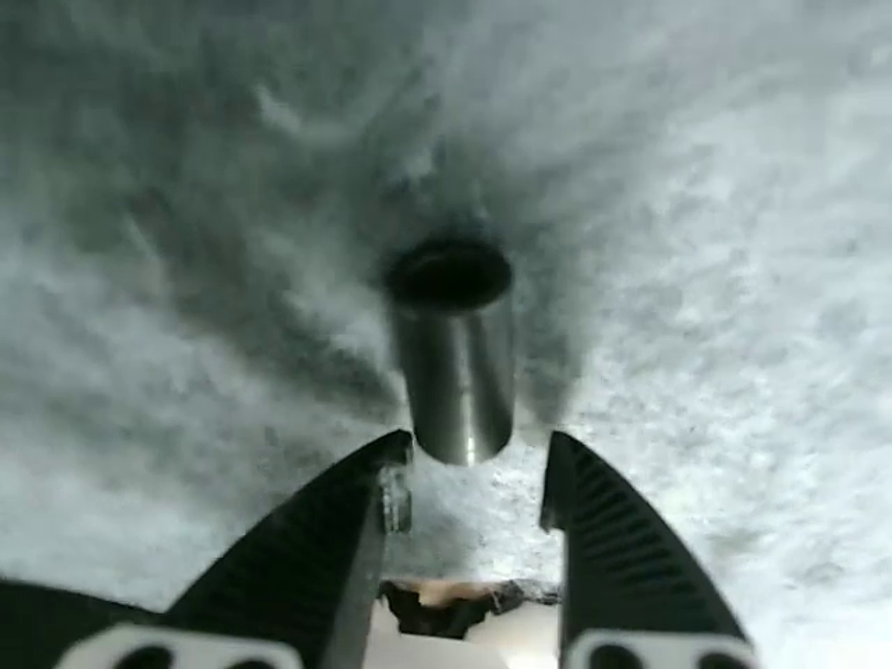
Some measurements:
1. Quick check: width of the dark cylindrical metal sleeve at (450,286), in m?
0.018 metres
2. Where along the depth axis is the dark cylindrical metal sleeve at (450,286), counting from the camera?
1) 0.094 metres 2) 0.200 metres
1
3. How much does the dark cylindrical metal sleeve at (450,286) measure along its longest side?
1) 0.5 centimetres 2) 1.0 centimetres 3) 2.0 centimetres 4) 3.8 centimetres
4
